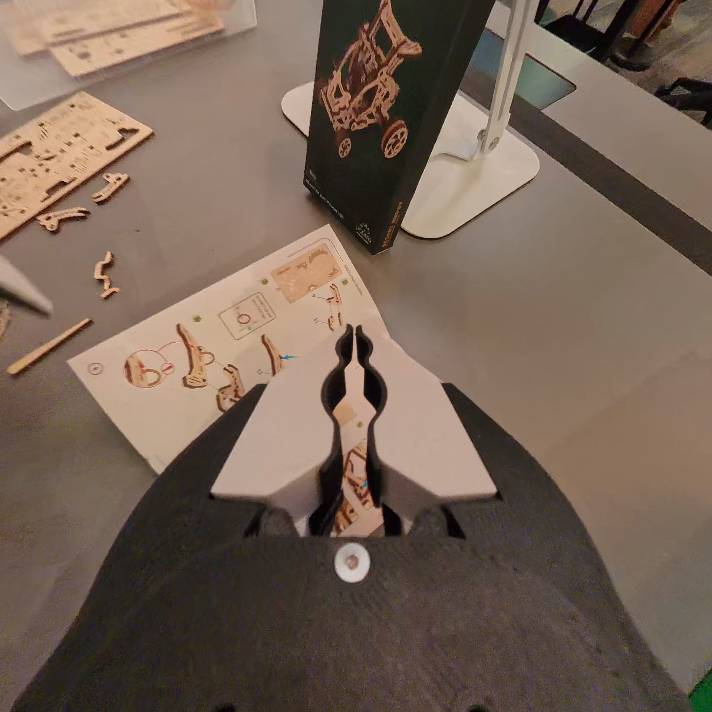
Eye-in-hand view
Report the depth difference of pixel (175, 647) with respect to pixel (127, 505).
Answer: around -130 millimetres
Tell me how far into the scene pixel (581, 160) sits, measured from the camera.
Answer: around 297 millimetres
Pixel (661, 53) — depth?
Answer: around 1655 millimetres
